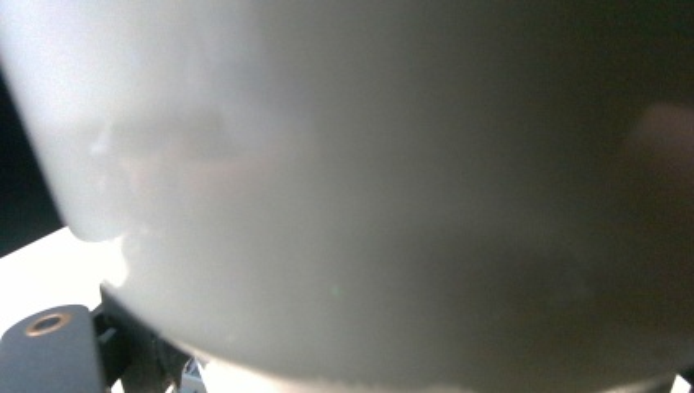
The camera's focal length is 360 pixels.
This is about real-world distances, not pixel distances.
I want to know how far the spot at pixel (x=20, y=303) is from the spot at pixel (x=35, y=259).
10.1 centimetres

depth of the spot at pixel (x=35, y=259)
48.5 centimetres

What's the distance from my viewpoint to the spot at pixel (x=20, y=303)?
40.7 centimetres

